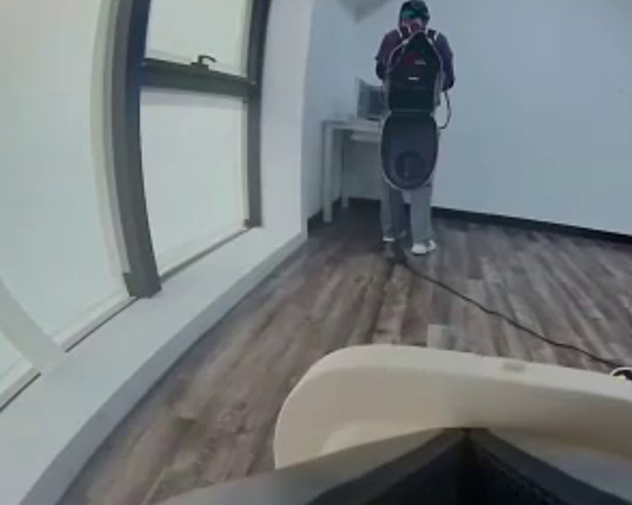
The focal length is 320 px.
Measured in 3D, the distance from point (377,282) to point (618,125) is 247.6 cm.
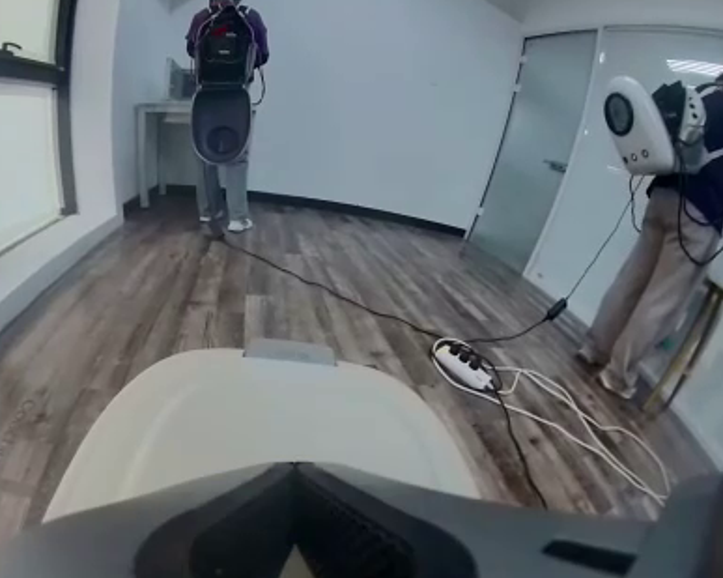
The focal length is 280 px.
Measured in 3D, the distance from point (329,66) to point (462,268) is 193.3 cm.
